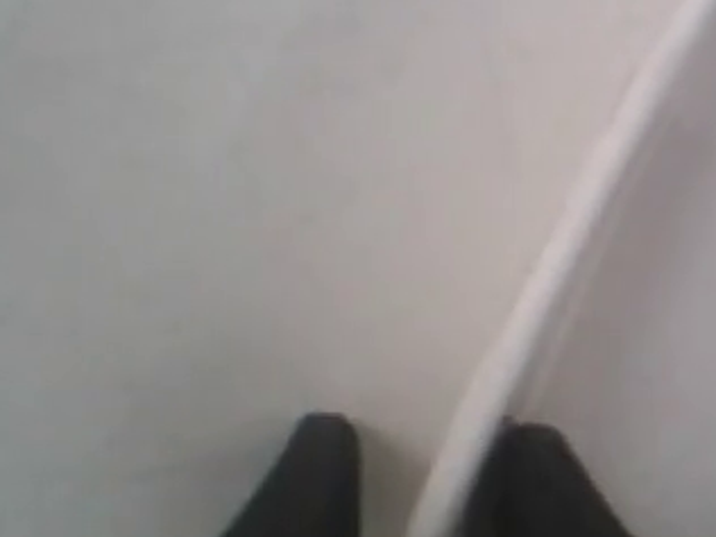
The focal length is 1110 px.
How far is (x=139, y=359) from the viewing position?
0.103 metres

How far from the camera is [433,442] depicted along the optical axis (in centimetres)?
12.1

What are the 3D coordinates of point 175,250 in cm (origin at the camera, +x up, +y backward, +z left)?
(0.2, -10.1, 1.6)

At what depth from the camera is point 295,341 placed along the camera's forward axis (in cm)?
10.9

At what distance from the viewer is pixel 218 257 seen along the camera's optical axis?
0.338 ft

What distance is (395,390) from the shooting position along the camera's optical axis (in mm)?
116

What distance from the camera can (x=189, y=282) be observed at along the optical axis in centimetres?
10.2

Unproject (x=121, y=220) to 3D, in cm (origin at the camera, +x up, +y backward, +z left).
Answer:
(0.4, -9.8, 2.0)

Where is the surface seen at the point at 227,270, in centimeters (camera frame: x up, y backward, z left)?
(0.0, -10.4, 1.2)

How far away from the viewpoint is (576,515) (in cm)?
10.2

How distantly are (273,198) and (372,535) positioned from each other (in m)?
0.033

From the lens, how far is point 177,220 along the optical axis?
10.0cm

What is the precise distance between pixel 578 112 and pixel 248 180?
0.036m

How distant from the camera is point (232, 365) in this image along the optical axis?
0.352 feet
